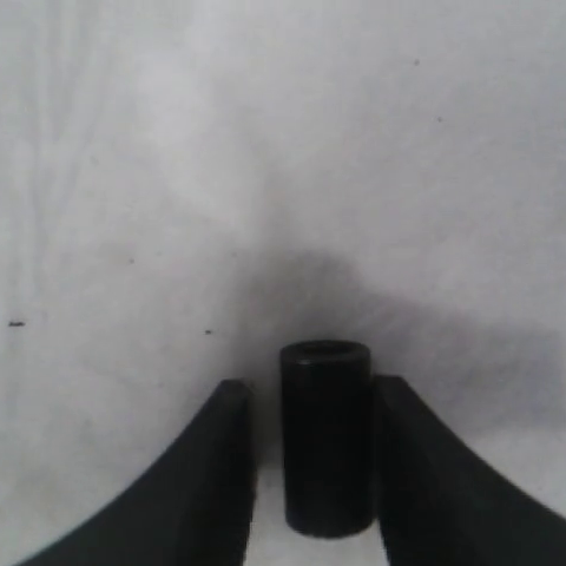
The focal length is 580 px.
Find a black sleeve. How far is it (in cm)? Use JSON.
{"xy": [327, 453], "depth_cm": 11.0}
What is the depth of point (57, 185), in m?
0.120
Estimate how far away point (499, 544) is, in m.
0.063
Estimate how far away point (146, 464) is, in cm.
12.5
